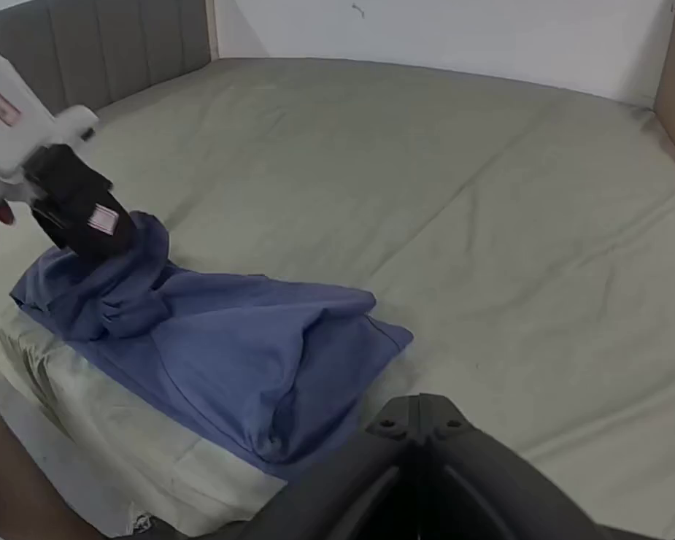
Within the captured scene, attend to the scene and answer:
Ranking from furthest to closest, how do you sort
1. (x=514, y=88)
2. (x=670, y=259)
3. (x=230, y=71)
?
(x=230, y=71) → (x=514, y=88) → (x=670, y=259)

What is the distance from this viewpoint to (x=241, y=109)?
2.838 feet

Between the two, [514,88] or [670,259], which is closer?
[670,259]

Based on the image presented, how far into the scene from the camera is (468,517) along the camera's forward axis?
0.228 feet

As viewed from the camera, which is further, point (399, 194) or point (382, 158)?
point (382, 158)

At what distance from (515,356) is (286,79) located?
3.174 ft

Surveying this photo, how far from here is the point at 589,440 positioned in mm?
263

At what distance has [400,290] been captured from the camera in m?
0.408

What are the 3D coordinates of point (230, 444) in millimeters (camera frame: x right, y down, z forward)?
(-83, 129, 291)

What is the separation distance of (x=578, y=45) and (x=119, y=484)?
4.264 feet

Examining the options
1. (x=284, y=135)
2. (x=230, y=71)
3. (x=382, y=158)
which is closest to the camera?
(x=382, y=158)

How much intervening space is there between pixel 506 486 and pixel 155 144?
2.721ft

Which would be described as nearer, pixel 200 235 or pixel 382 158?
pixel 200 235

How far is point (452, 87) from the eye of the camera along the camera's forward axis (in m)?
0.937

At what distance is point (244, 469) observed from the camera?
0.281 m

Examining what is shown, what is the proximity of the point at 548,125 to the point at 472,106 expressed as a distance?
0.175m

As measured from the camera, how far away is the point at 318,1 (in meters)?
1.149

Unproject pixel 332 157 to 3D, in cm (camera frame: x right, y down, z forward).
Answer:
(-1.1, -17.6, 64.0)

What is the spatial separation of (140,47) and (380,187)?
3.408ft

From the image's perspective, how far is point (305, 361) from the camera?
292 mm

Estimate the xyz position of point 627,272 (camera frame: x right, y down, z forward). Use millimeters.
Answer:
(330, 10, 394)

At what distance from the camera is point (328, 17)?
1.170 meters

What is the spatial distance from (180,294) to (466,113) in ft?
2.267
